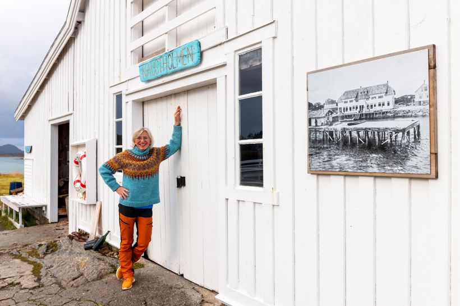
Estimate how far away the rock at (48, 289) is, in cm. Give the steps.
Edge pixels: (38, 292), (60, 287)
Physical span: about 27.3 cm
Span in the image = sqrt((60 - 38)^2 + (292 - 287)^2) = 23 px
Focal length: about 330 px
Depth = focal length * physical span / span in the image = 330 * 27.3 / 23 = 391.7 cm
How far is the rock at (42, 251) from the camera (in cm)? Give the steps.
Edge pixels: (43, 242), (40, 257)
Physical span: about 24.5 cm
Span in the image = sqrt((43 - 40)^2 + (257 - 242)^2) = 15 px
Depth = focal length * physical span / span in the image = 330 * 24.5 / 15 = 539.0 cm
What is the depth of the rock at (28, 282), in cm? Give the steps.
Edge pixels: (19, 282), (38, 282)
Physical span: about 24.7 cm
Span in the image = 38 - 19 = 19 px
Depth = focal length * physical span / span in the image = 330 * 24.7 / 19 = 429.0 cm
